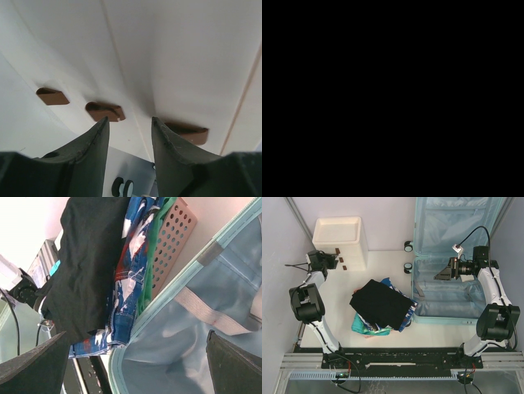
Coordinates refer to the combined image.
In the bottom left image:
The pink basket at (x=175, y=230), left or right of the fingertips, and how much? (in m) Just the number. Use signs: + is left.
-0.063

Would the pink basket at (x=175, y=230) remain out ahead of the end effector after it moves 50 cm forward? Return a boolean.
False

